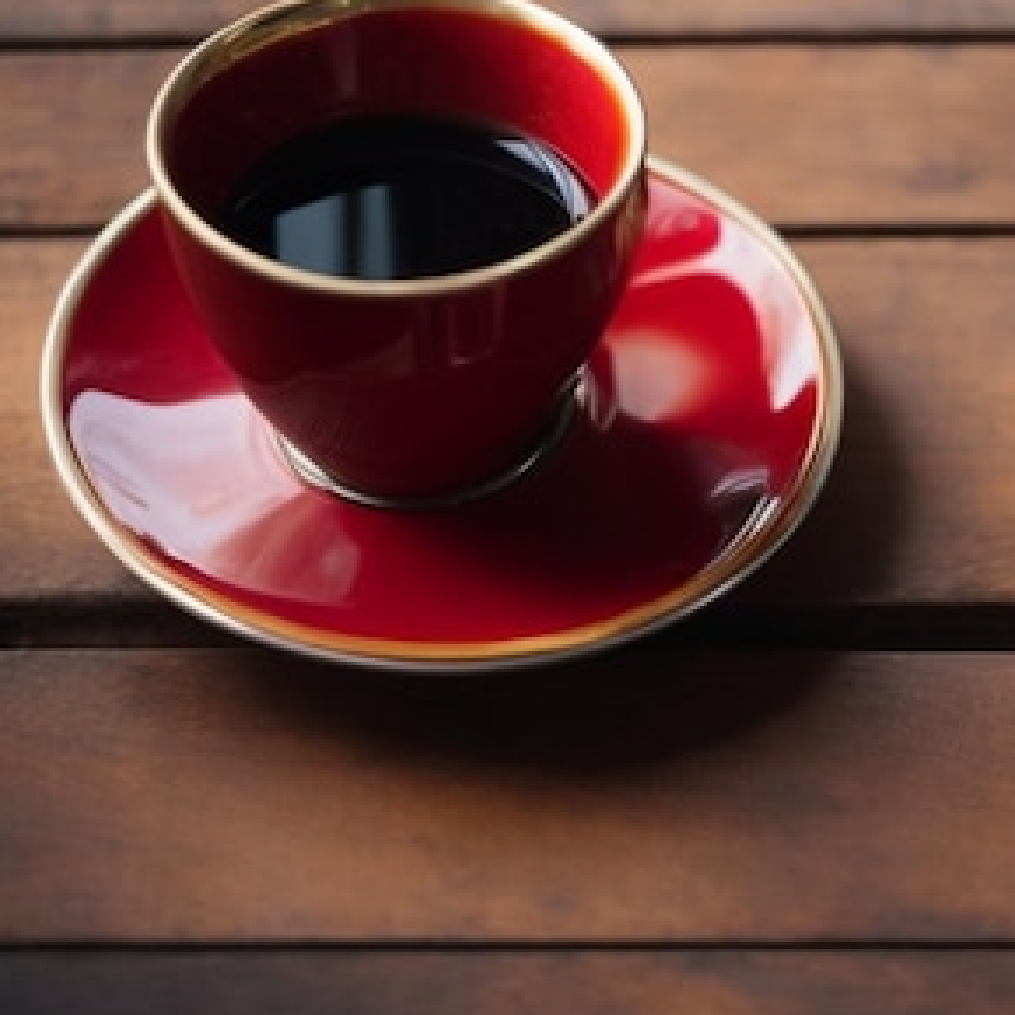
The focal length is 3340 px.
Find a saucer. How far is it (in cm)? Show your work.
Location: (491, 561)
Edge pixels: (64, 484), (834, 435)
Size in the image = √((834 - 64)² + (484 - 435)²) = 772 px
True size ≈ 14.1 cm
Depth = focal length · true size / size in the image = 3340 · 14.1 / 772 = 61.0 cm
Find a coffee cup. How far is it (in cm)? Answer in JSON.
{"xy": [400, 229], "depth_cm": 59.8}
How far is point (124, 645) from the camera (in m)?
0.602
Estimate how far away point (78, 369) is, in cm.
61.8
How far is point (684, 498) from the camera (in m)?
0.614
